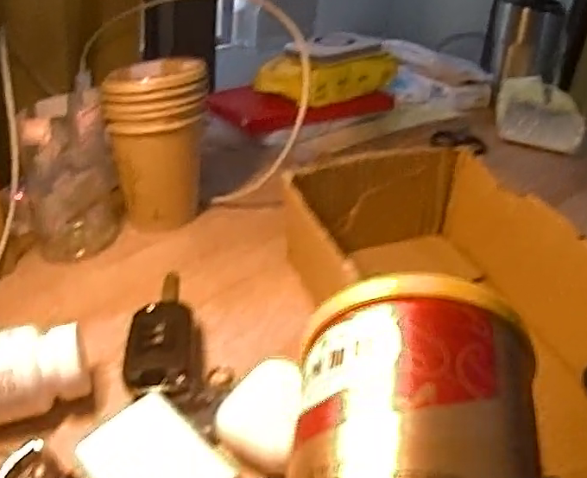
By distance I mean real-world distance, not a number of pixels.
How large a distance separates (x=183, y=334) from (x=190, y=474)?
92 millimetres

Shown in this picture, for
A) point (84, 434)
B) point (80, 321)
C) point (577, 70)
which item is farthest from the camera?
point (577, 70)

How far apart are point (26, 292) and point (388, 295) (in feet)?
0.986

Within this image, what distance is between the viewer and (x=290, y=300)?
0.312 meters

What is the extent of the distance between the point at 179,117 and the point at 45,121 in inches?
3.49

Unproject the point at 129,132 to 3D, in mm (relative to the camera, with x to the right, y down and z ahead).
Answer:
(-109, -73, 336)

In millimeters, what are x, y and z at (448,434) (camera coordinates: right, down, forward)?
(25, 31, 78)

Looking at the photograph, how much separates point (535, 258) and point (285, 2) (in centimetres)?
225.3

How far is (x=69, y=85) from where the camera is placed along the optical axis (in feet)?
1.467

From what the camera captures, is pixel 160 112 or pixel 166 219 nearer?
pixel 160 112

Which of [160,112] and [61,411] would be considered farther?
[160,112]

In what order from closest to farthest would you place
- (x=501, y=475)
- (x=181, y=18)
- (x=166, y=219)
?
1. (x=501, y=475)
2. (x=166, y=219)
3. (x=181, y=18)

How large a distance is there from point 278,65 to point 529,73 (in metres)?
0.326

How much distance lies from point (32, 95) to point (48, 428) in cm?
31.8

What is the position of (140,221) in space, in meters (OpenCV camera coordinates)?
(-0.114, -0.016, 0.382)

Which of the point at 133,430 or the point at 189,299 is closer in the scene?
the point at 133,430

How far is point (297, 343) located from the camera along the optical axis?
281 millimetres

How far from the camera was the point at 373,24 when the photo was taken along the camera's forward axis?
2.561m

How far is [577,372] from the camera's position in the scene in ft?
0.807

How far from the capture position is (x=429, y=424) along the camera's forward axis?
0.080 m

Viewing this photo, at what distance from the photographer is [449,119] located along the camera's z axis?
60.0 centimetres

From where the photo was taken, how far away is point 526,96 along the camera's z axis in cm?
54.0

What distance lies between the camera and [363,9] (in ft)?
8.146
